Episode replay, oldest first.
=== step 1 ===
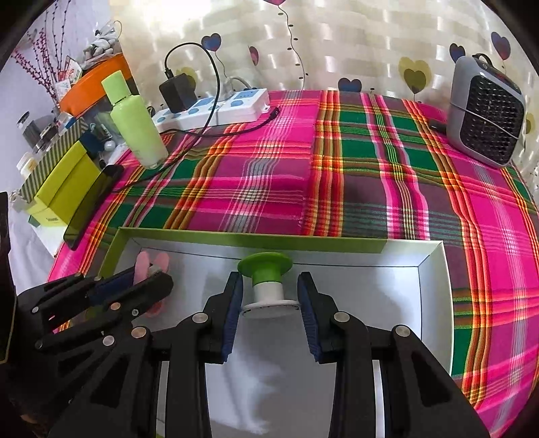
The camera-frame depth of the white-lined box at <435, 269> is 9.1 centimeters.
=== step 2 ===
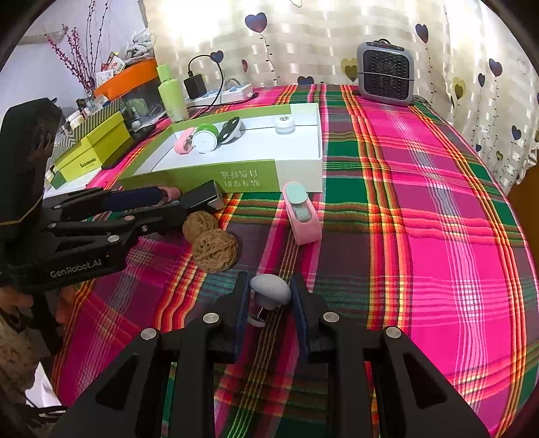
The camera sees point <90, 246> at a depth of 7.7 centimeters.
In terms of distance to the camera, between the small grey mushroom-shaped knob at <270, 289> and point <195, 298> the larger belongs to point <195, 298>.
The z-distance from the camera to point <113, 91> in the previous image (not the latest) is 15.9 centimeters.
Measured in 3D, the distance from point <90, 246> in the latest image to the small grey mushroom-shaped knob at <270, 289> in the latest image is 10.0 centimeters.
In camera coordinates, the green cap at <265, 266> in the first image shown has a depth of 11.3 centimeters.
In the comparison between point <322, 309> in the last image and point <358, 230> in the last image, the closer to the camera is point <322, 309> in the last image.
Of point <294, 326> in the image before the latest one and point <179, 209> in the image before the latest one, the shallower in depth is point <294, 326> in the image before the latest one.
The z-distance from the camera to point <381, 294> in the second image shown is 11.0 centimeters.
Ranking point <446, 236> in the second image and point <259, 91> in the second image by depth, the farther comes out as point <259, 91> in the second image.
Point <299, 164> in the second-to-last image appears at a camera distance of 19.2 centimeters.
